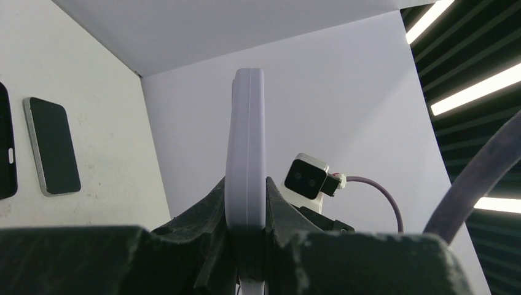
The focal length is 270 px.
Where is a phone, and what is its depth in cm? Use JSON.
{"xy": [46, 114], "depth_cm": 40.2}
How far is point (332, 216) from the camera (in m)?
0.86
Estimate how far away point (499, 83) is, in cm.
178.2
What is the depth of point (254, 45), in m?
0.92
